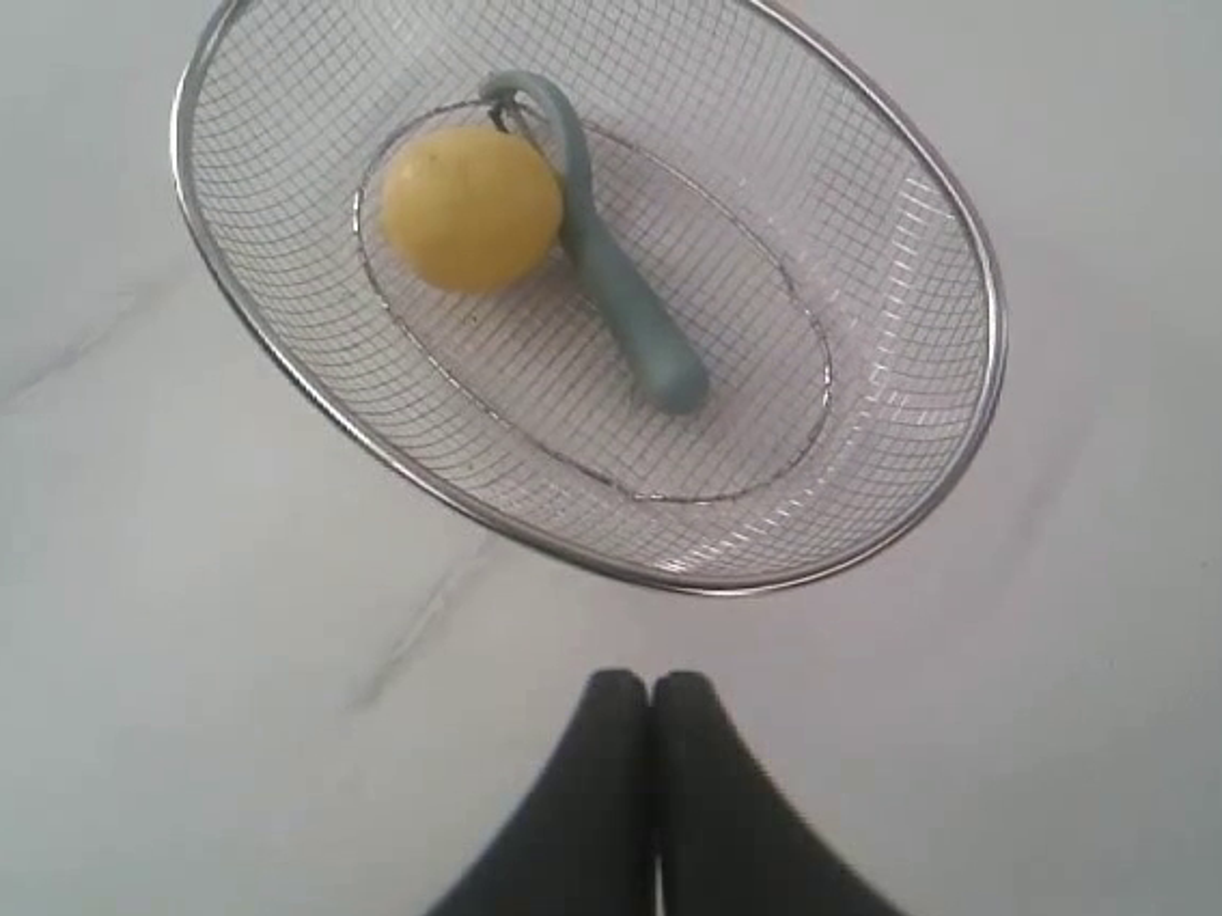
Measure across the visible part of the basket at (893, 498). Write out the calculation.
Real size: about 24.9 cm
Edges: (227, 298), (1003, 298)
Size in pixels = 1003 - 227 = 776 px
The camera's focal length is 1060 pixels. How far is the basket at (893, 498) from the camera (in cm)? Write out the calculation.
Distance from the camera = focal length * real size / size in pixels = 1060 * 24.9 / 776 = 34.0 cm
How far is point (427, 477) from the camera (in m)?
0.34
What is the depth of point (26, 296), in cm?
41.4
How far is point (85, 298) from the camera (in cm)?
41.3
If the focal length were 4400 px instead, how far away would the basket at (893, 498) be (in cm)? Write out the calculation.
Distance from the camera = focal length * real size / size in pixels = 4400 * 24.9 / 776 = 141.2 cm
